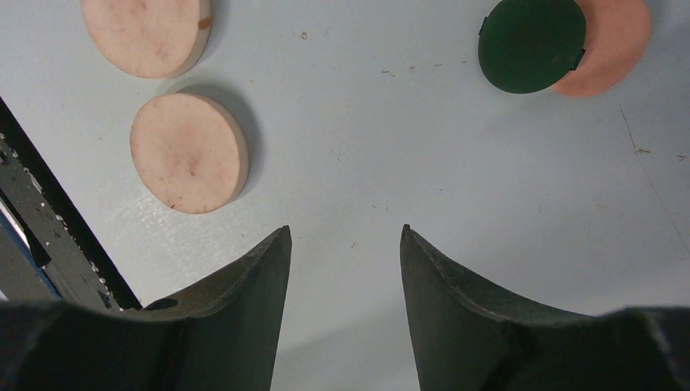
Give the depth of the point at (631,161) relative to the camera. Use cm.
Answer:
I'd estimate 20.4 cm.
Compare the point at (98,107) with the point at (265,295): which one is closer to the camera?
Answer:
The point at (265,295), it seems.
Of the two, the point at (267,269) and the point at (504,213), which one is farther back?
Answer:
The point at (504,213) is more distant.
